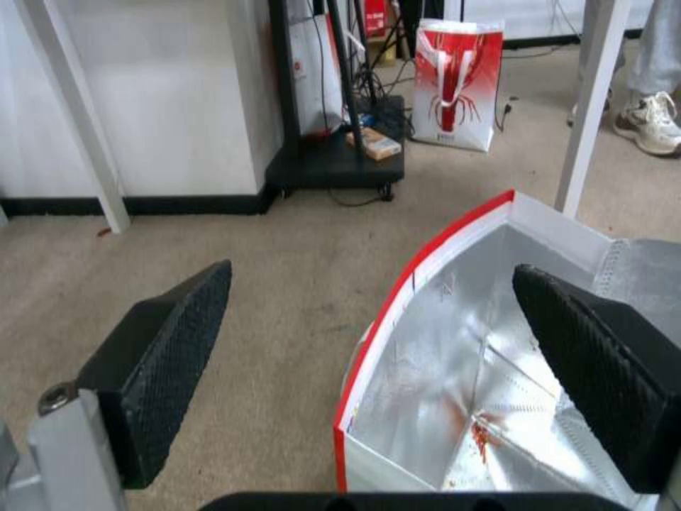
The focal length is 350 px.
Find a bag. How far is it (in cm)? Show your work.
Location: (457, 54)
Edges: (415, 83), (497, 87)
Size in the image = sqrt((497 - 415)**2 + (87 - 83)**2) = 82 px
Actual size ~ 27.3 cm
Depth = focal length * actual size / size in the image = 350 * 27.3 / 82 = 116.5 cm
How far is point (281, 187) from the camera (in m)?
1.054
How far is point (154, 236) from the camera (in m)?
0.975
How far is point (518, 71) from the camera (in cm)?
200.6
